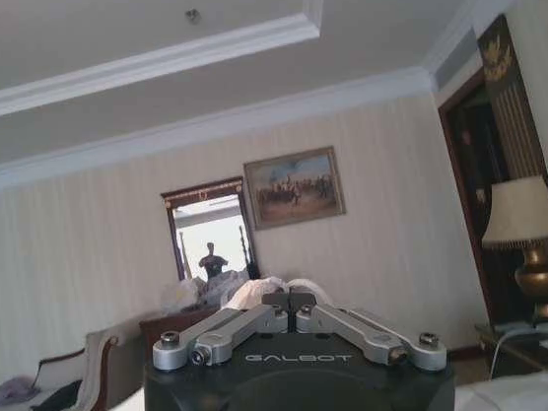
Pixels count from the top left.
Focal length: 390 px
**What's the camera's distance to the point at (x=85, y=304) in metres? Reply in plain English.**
That's 3.50 metres.

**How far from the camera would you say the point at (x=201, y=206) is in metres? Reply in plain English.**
It's about 3.44 metres away.

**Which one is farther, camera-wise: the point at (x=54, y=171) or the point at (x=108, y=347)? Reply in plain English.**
The point at (x=54, y=171), by depth.

